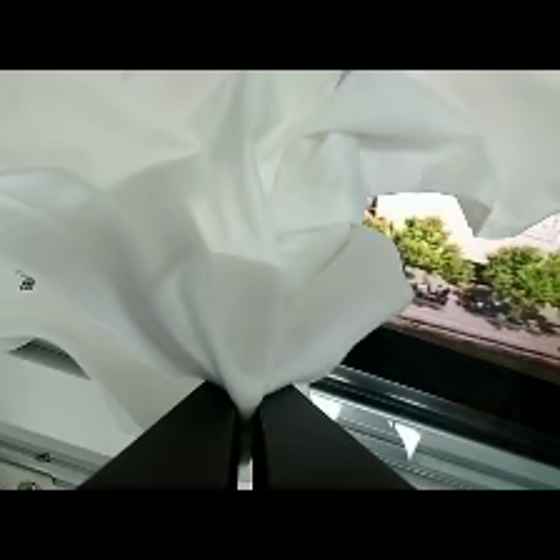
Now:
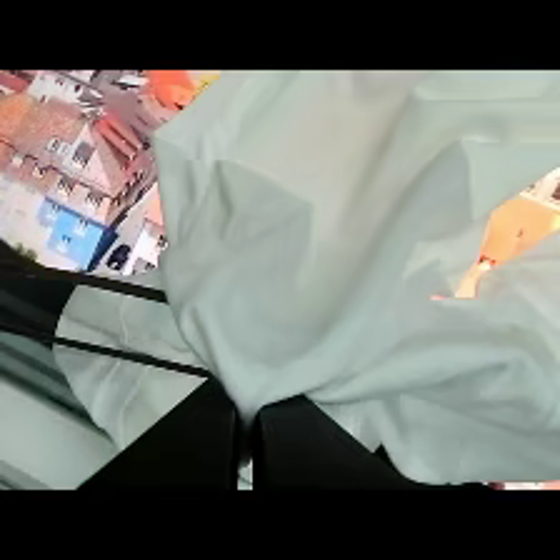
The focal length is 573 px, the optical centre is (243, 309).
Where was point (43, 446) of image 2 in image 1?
out of view
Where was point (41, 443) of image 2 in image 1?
out of view
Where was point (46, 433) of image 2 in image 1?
out of view
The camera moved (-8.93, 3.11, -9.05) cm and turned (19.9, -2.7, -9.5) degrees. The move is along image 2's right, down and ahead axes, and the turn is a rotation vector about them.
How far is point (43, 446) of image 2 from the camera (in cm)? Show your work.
In image 1: out of view, so can't triangulate
Estimated depth ≈ 53.1 cm
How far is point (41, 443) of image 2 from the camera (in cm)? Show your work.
In image 1: out of view, so can't triangulate
Estimated depth ≈ 53.2 cm
